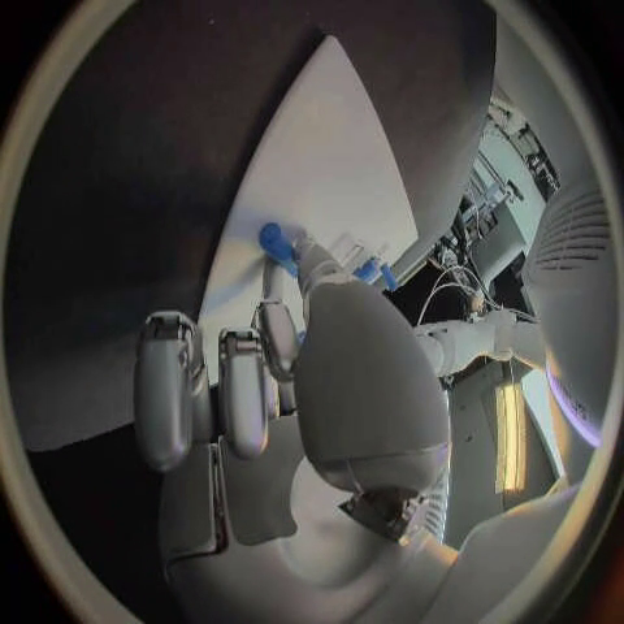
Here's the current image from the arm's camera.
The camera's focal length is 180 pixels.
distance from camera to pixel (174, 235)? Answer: 6.8 cm
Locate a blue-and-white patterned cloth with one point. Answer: blue-and-white patterned cloth not found
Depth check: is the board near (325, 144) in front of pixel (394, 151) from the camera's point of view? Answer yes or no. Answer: yes
